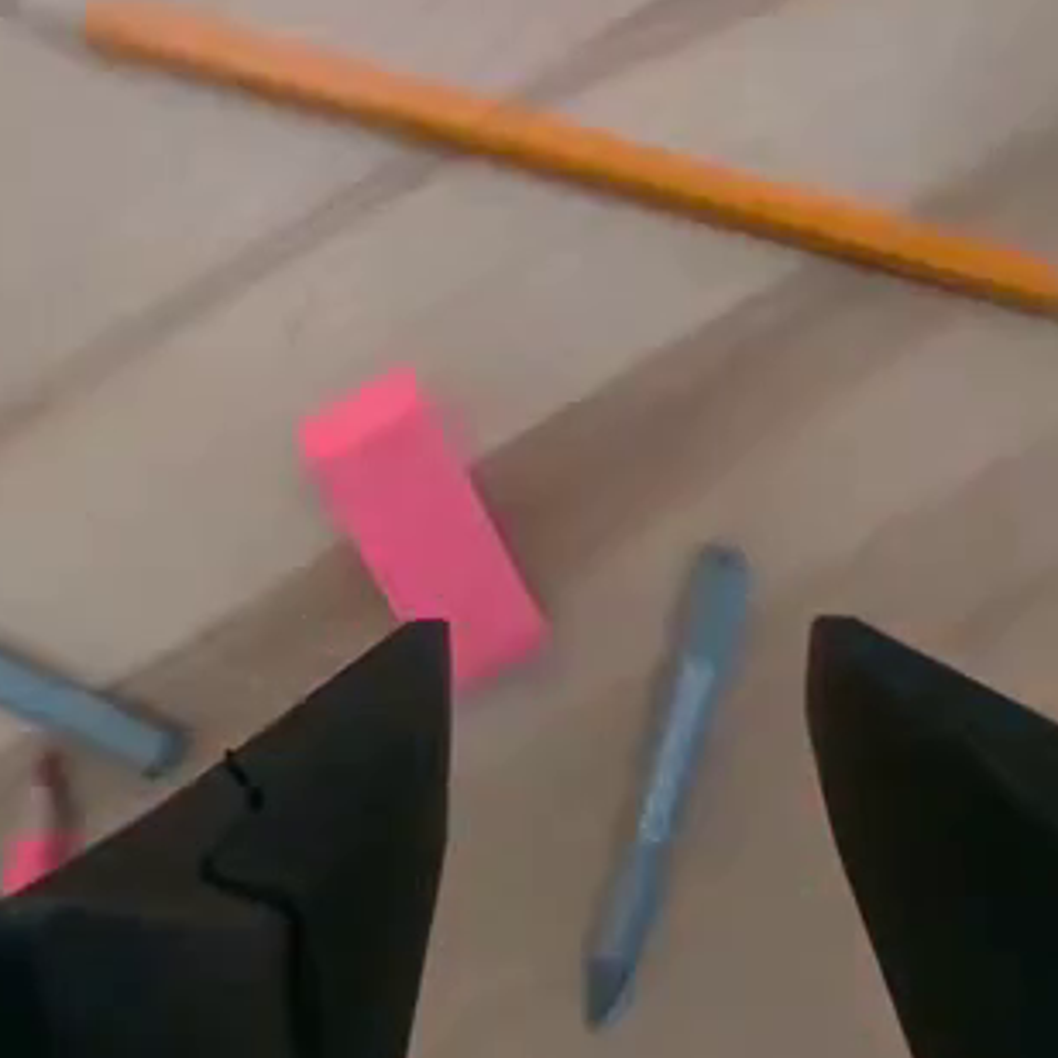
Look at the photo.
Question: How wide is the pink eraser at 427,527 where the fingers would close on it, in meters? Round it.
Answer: 0.02 meters

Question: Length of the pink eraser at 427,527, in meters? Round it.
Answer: 0.05 meters

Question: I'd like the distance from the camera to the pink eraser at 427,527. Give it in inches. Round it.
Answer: 7 inches

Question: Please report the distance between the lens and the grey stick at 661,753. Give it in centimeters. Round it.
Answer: 19 centimeters

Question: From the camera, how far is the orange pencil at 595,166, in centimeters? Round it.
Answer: 17 centimeters

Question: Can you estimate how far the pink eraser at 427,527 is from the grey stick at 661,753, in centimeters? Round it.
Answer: 6 centimeters

